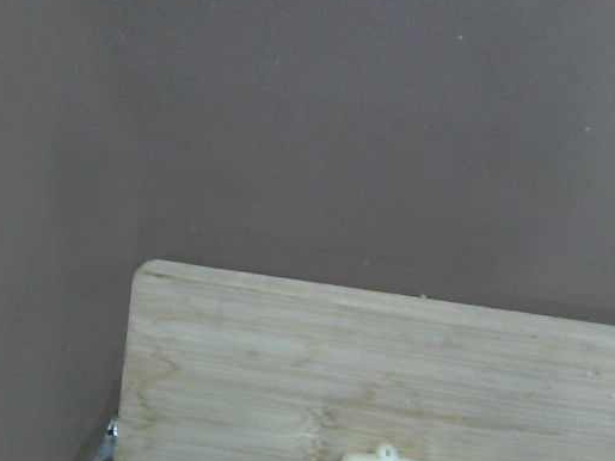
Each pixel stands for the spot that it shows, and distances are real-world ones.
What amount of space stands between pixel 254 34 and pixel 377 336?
119 mm

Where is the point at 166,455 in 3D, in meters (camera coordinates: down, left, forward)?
(0.083, 0.052, 0.205)

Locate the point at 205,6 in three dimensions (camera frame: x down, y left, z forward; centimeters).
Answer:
(-8.3, 3.7, 20.1)

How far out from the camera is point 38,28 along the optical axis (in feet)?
0.665

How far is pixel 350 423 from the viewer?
0.660 feet

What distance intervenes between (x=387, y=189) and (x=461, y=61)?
0.055 meters

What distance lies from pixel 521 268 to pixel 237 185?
11.5 centimetres

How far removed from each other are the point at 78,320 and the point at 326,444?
0.353 feet

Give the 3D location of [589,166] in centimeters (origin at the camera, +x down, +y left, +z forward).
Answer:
(-2.4, -10.7, 20.9)

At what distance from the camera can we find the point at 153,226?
8.42 inches

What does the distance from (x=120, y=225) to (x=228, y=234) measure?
4.2 cm

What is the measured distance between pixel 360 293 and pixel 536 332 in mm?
65

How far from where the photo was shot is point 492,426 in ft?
0.660

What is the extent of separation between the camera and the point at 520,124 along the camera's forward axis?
20.7 centimetres

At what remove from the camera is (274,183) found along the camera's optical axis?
0.693 feet

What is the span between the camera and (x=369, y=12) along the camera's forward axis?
0.201 metres

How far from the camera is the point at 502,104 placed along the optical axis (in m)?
0.206

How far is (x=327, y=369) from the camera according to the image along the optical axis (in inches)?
7.84
